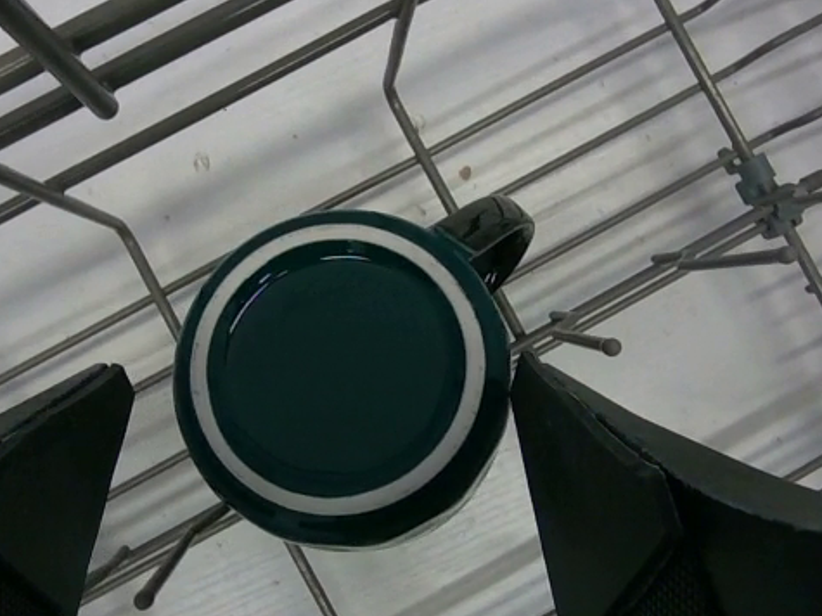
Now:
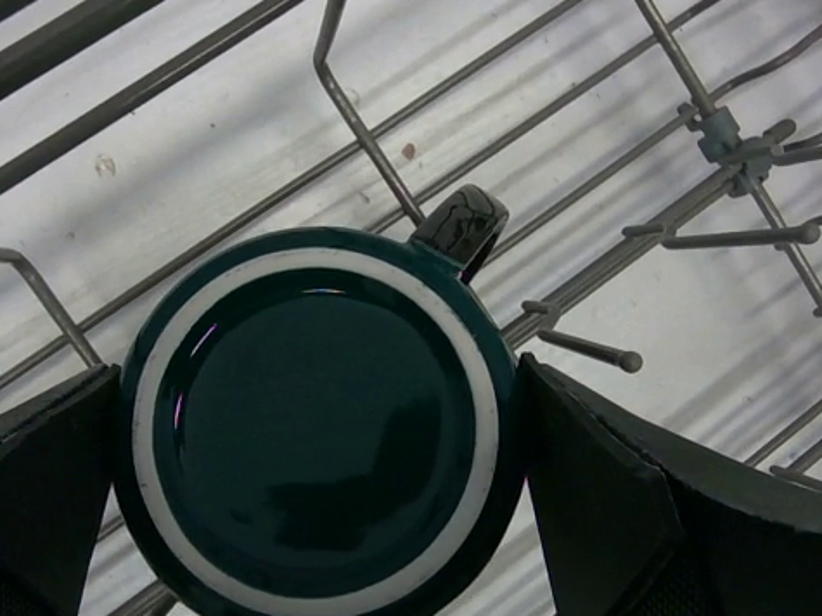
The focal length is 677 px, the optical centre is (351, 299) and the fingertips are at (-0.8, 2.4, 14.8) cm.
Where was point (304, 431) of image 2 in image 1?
[321, 367]
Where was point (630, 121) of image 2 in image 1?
[678, 164]
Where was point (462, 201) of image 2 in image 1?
[494, 208]
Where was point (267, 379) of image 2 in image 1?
[297, 323]
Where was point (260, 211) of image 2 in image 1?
[325, 208]
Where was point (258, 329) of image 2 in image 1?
[296, 284]
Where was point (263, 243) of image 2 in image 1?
[312, 218]
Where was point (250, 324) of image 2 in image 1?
[294, 281]
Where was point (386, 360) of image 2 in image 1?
[395, 320]
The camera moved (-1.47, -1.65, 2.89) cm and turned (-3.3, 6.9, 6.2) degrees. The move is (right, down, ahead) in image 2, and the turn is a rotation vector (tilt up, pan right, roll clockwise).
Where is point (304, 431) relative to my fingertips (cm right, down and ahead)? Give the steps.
Same point in image 1: (321, 367)
Lens distortion: small
Corrected for the turn = (321, 367) rotated by (3.3, -6.9, -6.2) degrees = (244, 336)
Parallax in y = 336 − 431 = -95 px
Pixels from centre = 336 − 299 = 37 px
Depth = (focal length × move down − pixels from centre × move ahead) / parallax = (677 × (-1.65) − 37 × 2.89) / (-95) = (-1117.05 − 106.93) / (-95) = -1223.98 / (-95) = 12.9 cm
Right of the camera = (x − centre x) × depth / focal length = (304 − 351) × 12.9 / 677 = -0.9 cm
Down from the camera = (y − centre y) × depth / focal length = (431 − 299) × 12.9 / 677 = 2.5 cm
Offset = (right, down, depth) − fingertips = (-0.9, 2.5, 12.9) − (-0.8, 2.4, 14.8) = (-0.1, 0.1, -1.9) cm
Is that point where the fingertips would close? maybe
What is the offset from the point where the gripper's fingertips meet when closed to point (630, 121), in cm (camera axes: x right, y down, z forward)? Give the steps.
Same point in image 1: (678, 164)
Lens distortion: small
Corrected for the turn = (678, 164) rotated by (3.3, -6.9, -6.2) degrees = (569, 101)
Parallax in x = 569 − 630 = -61 px
Pixels from centre = 569 − 351 = 218 px
Depth = (focal length × move right − pixels from centre × move ahead) / parallax = (677 × (-1.47) − 218 × 2.89) / (-61) = (-995.19 − 630.02) / (-61) = -1625.21 / (-61) = 26.6 cm
Right of the camera = (x − centre x) × depth / focal length = (630 − 351) × 26.6 / 677 = 11.0 cm
Down from the camera = (y − centre y) × depth / focal length = (121 − 299) × 26.6 / 677 = -7.0 cm
Offset = (right, down, depth) − fingertips = (11.0, -7.0, 26.6) − (-0.8, 2.4, 14.8) = (11.8, -9.4, 11.8) cm
Is that point where the fingertips would close? no
